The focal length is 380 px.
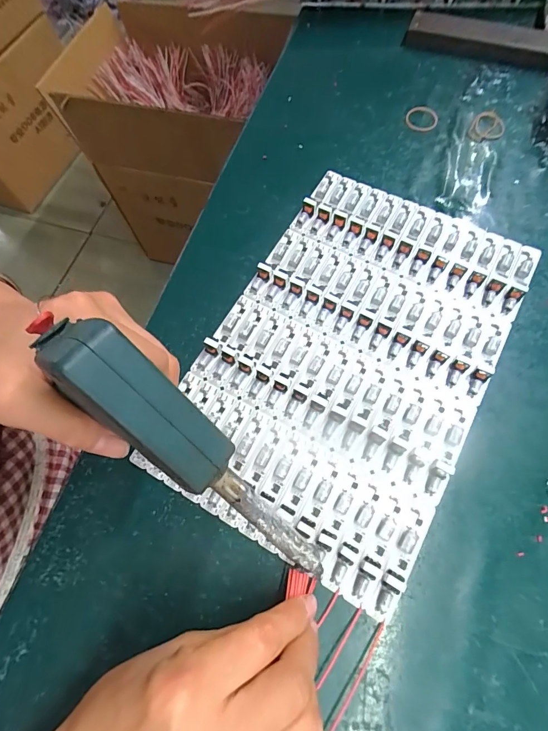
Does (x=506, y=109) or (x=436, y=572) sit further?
(x=506, y=109)

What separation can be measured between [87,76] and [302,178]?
835mm

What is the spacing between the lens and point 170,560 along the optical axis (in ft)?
0.797

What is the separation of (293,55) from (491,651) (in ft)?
1.903

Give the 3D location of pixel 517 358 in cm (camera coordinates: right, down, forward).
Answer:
(17.8, -0.5, 27.3)

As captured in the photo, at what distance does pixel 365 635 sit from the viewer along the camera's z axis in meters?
0.220

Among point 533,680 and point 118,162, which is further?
point 118,162

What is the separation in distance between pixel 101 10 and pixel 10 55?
40.1 cm

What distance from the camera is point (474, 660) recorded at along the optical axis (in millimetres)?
211

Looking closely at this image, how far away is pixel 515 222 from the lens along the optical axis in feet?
1.051

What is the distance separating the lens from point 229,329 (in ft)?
0.974

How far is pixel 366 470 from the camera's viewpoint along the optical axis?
25.2cm

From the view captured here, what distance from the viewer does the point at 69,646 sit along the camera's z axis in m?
0.228

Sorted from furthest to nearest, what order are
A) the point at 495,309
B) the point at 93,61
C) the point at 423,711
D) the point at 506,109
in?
the point at 93,61, the point at 506,109, the point at 495,309, the point at 423,711

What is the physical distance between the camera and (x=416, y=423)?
260 millimetres

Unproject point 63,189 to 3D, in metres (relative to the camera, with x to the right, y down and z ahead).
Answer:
(-0.727, -0.608, 1.340)

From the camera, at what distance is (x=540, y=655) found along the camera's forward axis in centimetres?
20.9

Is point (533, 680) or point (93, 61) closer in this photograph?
point (533, 680)

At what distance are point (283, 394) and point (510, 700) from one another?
0.706 feet

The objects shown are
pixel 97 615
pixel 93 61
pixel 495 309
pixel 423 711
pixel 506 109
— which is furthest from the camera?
pixel 93 61

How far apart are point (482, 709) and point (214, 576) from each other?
16.4cm

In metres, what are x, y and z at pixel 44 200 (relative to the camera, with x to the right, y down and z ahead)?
(-0.776, -0.559, 1.313)

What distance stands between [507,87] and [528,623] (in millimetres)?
469
